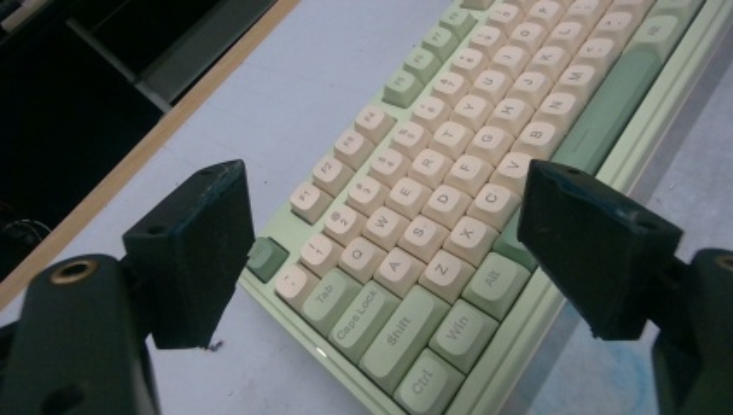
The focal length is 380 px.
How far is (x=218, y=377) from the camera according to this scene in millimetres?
206

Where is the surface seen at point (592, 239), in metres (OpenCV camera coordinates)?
(0.048, 0.007, 0.079)

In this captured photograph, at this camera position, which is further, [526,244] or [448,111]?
[448,111]

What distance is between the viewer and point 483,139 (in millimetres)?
179

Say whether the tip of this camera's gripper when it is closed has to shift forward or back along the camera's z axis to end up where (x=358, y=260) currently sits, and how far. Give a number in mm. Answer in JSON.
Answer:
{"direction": "forward", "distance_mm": 63}

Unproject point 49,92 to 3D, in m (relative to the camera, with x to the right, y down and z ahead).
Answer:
(-1.096, -0.399, 1.284)

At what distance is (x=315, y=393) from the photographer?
0.588ft

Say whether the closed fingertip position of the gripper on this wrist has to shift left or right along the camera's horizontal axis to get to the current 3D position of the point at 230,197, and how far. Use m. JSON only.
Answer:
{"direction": "left", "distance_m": 0.039}

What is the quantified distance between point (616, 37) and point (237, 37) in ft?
5.496

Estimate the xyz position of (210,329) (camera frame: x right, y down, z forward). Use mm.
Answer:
(-34, 26, 81)

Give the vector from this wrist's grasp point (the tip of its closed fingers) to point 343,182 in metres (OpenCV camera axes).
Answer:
(-0.017, -0.009, 0.092)

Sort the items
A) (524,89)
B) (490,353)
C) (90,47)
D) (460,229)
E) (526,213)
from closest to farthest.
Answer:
(526,213), (490,353), (460,229), (524,89), (90,47)

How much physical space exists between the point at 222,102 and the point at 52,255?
9.05 inches

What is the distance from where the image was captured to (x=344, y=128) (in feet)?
0.902

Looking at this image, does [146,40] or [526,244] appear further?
[146,40]

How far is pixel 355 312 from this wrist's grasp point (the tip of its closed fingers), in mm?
71

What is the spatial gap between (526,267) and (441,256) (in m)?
0.033

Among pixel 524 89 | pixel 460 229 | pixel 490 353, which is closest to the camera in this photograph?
pixel 490 353

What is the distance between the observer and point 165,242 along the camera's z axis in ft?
0.225

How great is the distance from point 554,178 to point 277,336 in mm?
167

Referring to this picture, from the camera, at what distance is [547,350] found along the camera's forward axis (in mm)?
150

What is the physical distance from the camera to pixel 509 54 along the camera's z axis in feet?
0.656

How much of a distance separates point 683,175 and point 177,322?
0.200 meters

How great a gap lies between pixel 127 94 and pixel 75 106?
0.564 feet

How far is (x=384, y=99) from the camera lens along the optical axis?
222 millimetres

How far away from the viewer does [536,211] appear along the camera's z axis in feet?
0.317

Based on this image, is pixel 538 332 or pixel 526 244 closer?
pixel 526 244
